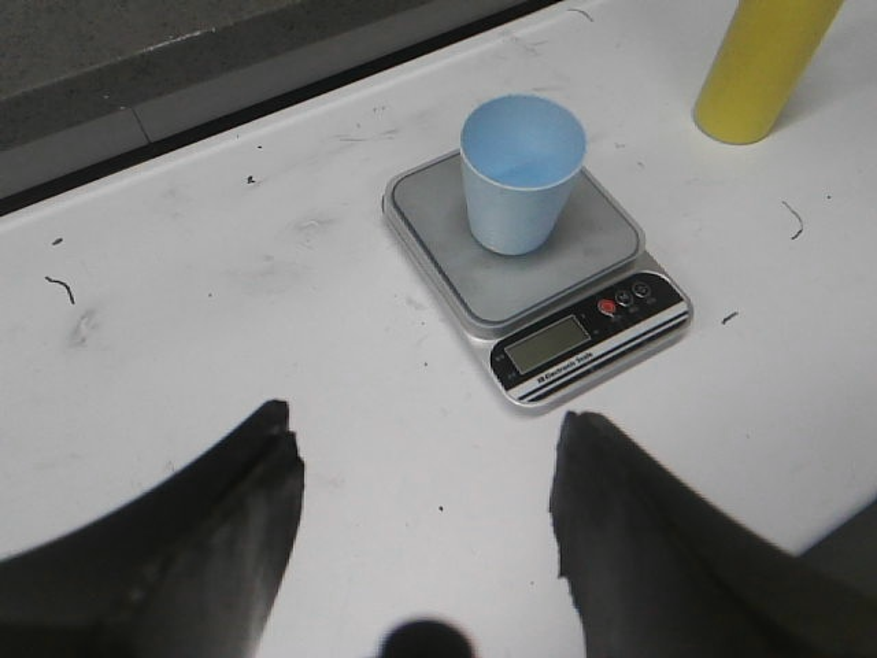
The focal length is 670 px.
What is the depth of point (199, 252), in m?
0.50
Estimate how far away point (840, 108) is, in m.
0.58
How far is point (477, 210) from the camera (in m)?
0.42
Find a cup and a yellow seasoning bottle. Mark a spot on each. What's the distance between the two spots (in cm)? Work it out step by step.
Cup: at (522, 143), depth ≈ 43.4 cm
Yellow seasoning bottle: at (774, 34), depth ≈ 47.5 cm
Offset in the image plane ≈ 20.0 cm
Depth offset = 47.5 - 43.4 = 4.1 cm
Distance = √(offset in the image plane² + depth offset²) = √(20.0² + 4.1²) = 20.4 cm
